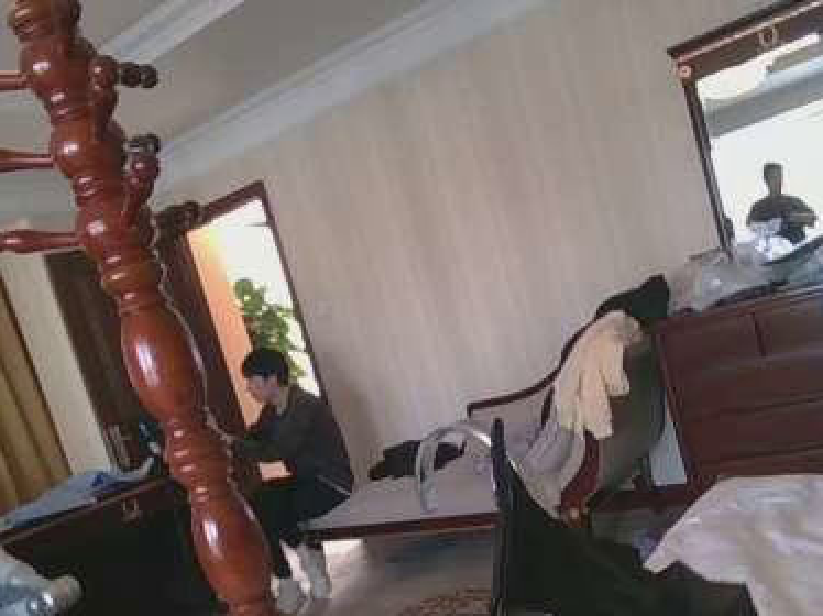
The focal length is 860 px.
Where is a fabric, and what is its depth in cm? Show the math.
Position in the image: (590, 379)
Opposite edges: (573, 432), (620, 313)
Size in the image = sqrt((620 - 573)**2 + (432 - 313)**2) = 128 px
Real size ~ 48.5 cm
Distance = focal length * real size / size in the image = 860 * 48.5 / 128 = 325.9 cm
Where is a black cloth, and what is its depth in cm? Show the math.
Position in the image: (302, 434)
Opposite edges: (290, 474), (321, 401)
Size in the image = sqrt((321 - 290)**2 + (474 - 401)**2) = 79 px
Real size ~ 40.6 cm
Distance = focal length * real size / size in the image = 860 * 40.6 / 79 = 442.0 cm
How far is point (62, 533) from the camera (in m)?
3.21
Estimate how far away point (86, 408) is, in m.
4.99
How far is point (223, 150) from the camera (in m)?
4.98
